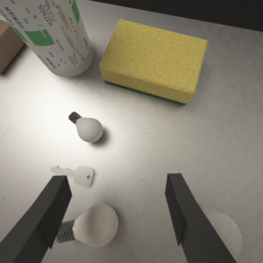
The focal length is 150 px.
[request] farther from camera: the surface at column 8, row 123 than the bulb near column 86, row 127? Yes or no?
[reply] Yes.
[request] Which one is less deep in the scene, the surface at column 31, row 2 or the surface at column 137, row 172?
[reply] surface at column 31, row 2
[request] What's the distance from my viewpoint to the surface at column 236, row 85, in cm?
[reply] 19.0
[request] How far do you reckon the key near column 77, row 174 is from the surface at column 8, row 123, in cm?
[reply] 10.8
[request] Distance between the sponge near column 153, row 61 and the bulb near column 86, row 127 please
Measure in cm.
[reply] 9.9
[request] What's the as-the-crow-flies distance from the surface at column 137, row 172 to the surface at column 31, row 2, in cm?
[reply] 17.1
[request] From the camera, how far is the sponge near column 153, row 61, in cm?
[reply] 16.3
